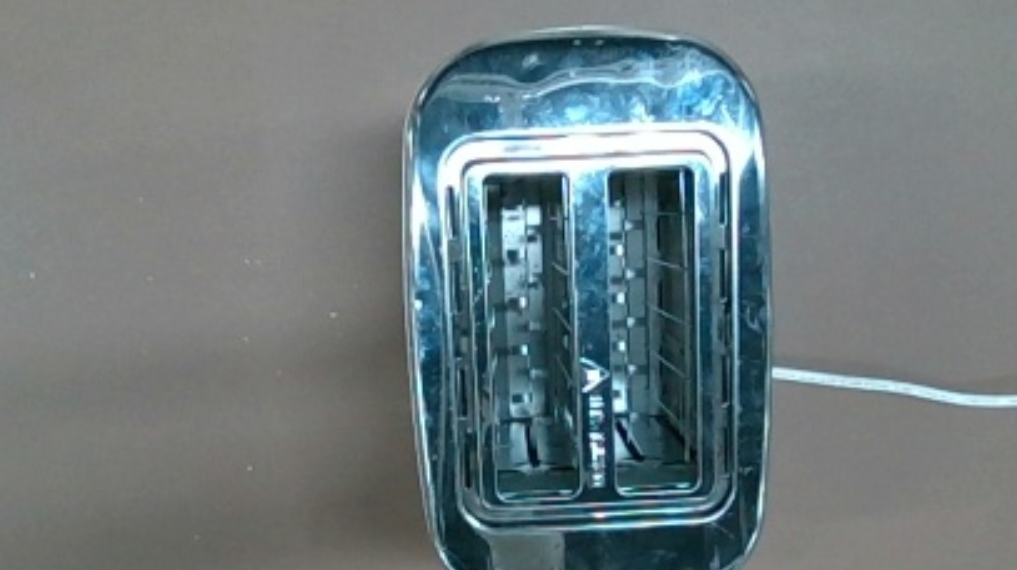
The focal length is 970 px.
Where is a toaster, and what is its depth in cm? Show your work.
Position in the image: (590, 346)
Edge pixels: (409, 327), (769, 319)
Size in pixels = sqrt((769 - 409)^2 + (327 - 319)^2) = 360 px
Real size ≈ 15.2 cm
Depth = focal length * real size / size in pixels = 970 * 15.2 / 360 = 41.0 cm
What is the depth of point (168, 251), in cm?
57.6
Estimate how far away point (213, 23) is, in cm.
55.6
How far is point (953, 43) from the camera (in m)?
0.56
